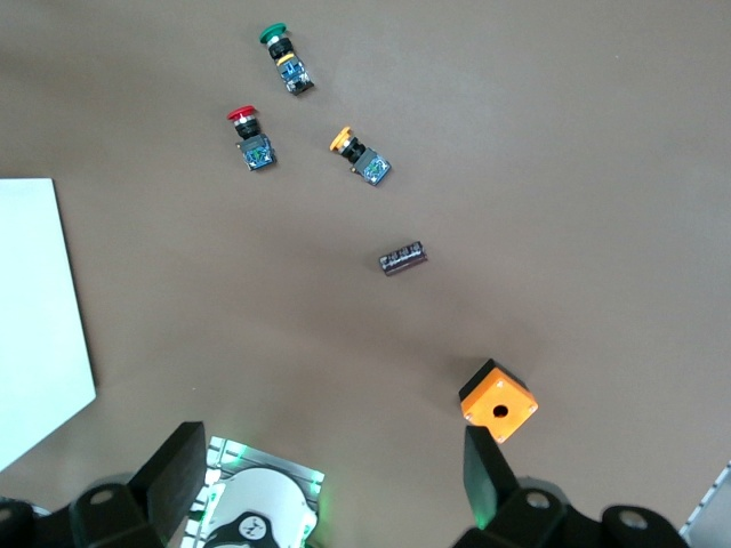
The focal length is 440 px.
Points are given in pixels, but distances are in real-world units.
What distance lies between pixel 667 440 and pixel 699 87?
501 millimetres

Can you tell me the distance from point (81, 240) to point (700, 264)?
0.883m

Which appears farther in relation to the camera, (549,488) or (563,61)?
(549,488)

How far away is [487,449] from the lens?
0.421ft

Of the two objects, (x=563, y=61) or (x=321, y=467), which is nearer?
(x=563, y=61)

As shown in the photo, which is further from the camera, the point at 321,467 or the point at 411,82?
the point at 321,467

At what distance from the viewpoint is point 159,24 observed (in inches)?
22.39

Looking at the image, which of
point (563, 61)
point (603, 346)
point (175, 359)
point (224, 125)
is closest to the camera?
point (563, 61)

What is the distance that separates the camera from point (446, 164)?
0.587 metres

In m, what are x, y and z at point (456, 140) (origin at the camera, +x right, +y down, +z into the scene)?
(0.115, -0.177, 0.578)

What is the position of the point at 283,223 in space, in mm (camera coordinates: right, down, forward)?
(-119, -74, 624)

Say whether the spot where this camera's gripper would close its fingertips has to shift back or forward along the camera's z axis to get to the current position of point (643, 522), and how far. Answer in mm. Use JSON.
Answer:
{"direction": "back", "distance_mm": 70}

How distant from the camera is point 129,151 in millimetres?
614

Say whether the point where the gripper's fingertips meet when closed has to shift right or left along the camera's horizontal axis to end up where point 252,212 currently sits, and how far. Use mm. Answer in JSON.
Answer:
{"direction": "left", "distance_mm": 152}

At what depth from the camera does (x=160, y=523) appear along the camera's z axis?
0.117 metres

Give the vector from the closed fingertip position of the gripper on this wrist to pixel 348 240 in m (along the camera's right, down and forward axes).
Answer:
(-0.016, -0.110, 0.459)

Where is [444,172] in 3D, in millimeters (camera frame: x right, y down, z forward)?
(102, -137, 590)

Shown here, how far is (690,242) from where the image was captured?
59.0 centimetres

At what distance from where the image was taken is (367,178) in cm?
57.7

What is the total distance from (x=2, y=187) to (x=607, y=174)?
772 mm

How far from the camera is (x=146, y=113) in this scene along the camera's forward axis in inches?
23.56

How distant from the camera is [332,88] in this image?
57.3 centimetres

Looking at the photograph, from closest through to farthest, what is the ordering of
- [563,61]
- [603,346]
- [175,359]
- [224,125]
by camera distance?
[563,61] < [224,125] < [603,346] < [175,359]

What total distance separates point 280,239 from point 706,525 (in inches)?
31.70

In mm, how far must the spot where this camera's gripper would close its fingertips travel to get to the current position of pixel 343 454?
598

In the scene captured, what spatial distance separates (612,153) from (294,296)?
0.473 m

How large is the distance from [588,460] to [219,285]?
0.628 meters
